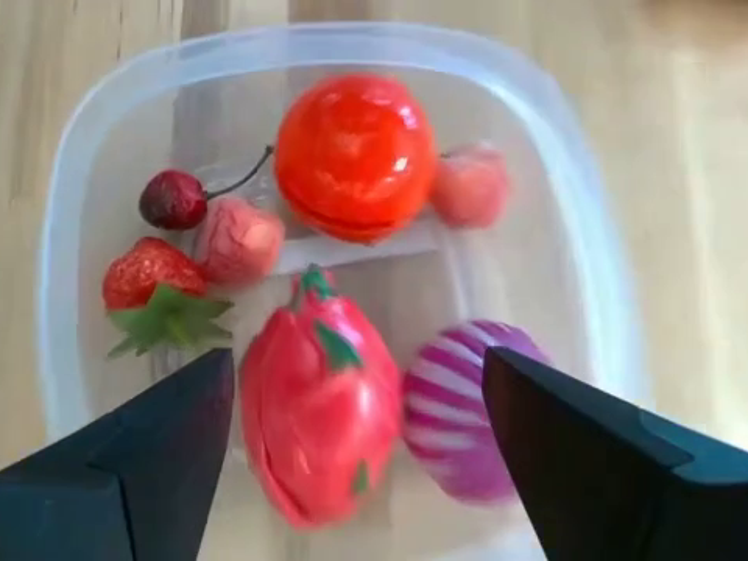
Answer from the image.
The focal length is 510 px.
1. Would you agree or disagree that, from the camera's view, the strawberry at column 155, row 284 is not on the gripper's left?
disagree
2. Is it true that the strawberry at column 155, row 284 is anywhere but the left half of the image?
no
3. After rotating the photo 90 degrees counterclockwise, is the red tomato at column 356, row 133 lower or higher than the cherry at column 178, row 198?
higher
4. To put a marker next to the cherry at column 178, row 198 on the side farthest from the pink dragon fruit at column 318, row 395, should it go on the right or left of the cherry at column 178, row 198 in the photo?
left
